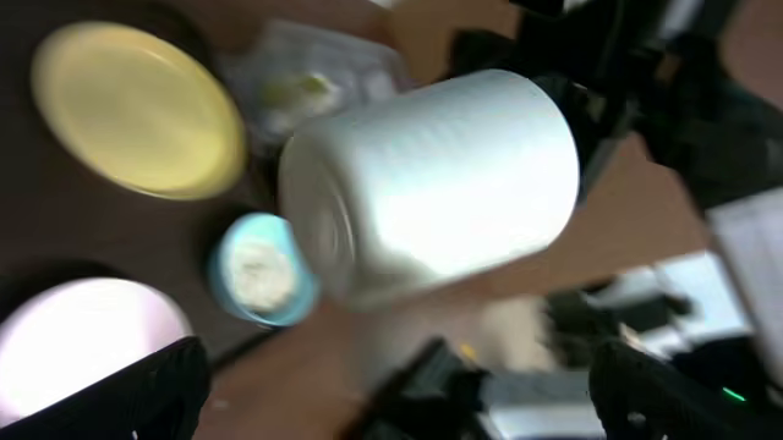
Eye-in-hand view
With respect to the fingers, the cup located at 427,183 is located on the right.
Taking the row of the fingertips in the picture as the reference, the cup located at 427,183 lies above it.
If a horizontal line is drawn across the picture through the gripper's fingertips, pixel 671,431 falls below it.
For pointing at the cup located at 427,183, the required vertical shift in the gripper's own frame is up.
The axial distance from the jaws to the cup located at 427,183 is 4.5 cm.
